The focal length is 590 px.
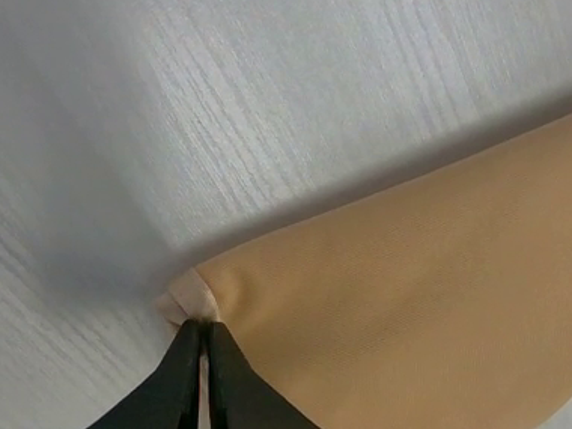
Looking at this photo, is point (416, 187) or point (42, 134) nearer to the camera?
point (42, 134)

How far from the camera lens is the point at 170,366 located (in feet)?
0.356

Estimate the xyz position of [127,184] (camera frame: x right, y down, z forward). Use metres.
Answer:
(-0.039, -0.007, 0.141)

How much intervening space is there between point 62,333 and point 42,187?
40 mm

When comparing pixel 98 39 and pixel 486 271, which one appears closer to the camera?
pixel 98 39

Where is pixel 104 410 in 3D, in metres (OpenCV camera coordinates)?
(-0.051, 0.055, 0.159)

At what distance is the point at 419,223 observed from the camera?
155 millimetres

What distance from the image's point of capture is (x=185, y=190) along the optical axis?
0.480 feet

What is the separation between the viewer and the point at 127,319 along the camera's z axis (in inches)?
5.99

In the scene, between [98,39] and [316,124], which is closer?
[98,39]

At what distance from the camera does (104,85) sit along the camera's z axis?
0.436 feet

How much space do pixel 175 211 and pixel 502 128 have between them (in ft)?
0.296

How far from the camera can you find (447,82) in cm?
15.9

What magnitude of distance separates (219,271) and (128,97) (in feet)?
0.155

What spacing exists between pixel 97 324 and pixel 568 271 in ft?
0.416

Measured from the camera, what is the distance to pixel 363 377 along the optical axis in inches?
6.27

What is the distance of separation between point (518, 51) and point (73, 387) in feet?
0.482

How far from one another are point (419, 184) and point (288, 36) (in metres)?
0.050

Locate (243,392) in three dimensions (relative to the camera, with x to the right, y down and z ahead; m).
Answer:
(-0.007, 0.030, 0.097)

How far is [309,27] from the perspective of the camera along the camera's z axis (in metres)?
0.144

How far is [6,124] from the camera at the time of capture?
0.129m
